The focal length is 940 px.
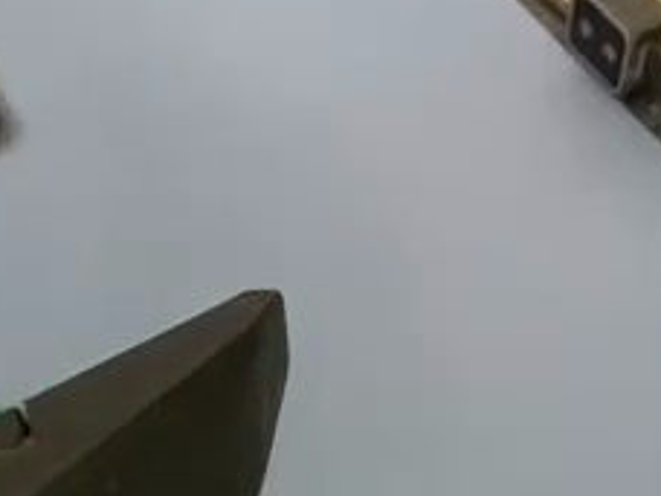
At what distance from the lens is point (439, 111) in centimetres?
45.9

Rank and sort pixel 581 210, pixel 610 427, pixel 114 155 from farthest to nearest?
pixel 114 155
pixel 581 210
pixel 610 427

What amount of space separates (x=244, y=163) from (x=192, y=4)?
0.112 metres

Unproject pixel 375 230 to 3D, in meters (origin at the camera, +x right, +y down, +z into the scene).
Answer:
(0.022, -0.008, 0.433)

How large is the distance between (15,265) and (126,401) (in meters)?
0.396

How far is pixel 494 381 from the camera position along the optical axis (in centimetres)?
38.6

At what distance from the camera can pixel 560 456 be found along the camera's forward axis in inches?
14.38

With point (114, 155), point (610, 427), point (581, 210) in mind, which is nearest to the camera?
point (610, 427)

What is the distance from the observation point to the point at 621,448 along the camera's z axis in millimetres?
361

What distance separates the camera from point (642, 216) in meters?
0.410

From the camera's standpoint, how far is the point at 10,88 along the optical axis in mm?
514

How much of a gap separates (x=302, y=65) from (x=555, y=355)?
0.203 m

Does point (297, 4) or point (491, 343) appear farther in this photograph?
point (297, 4)

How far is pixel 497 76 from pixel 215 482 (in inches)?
15.57

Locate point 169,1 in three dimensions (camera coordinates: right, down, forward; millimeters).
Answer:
(-85, -134, 526)

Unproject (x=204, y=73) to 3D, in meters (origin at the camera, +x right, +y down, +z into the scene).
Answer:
(-0.062, -0.090, 0.496)

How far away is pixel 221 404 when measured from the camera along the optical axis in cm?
9.3

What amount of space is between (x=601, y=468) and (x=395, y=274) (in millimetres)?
122

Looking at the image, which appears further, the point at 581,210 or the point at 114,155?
the point at 114,155

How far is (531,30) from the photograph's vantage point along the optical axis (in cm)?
47.3

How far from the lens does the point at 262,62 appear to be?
49.4cm

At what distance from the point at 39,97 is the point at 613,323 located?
0.310m

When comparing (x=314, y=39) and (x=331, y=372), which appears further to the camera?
(x=314, y=39)
